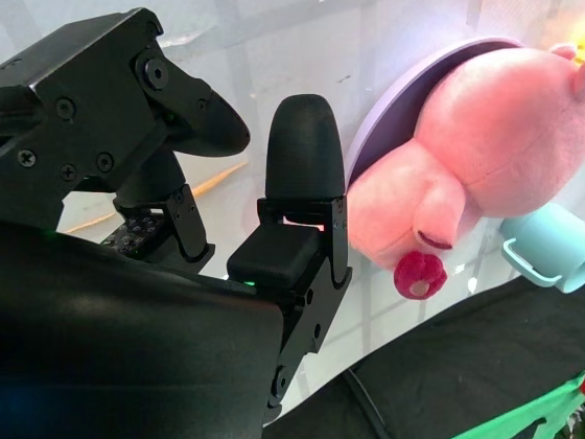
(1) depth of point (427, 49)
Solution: 288 mm
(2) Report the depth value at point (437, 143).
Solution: 263 mm
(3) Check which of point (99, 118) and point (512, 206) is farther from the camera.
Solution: Point (512, 206)
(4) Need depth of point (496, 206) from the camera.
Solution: 260 mm
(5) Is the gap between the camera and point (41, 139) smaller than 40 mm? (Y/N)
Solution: N
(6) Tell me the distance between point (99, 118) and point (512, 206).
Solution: 251 mm
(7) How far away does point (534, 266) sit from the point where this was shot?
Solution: 458 mm
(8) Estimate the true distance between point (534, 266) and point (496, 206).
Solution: 250 mm
